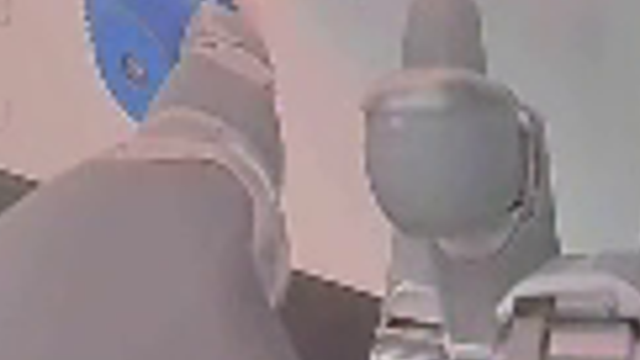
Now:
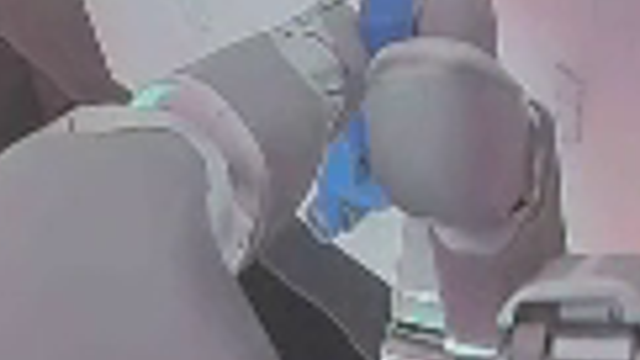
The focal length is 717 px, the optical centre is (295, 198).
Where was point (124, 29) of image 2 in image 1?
out of view
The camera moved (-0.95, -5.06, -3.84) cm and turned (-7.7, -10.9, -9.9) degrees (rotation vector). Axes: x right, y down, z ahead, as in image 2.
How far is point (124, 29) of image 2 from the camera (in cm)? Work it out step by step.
In image 1: out of view, so can't triangulate
Depth by eye ≈ 41.1 cm
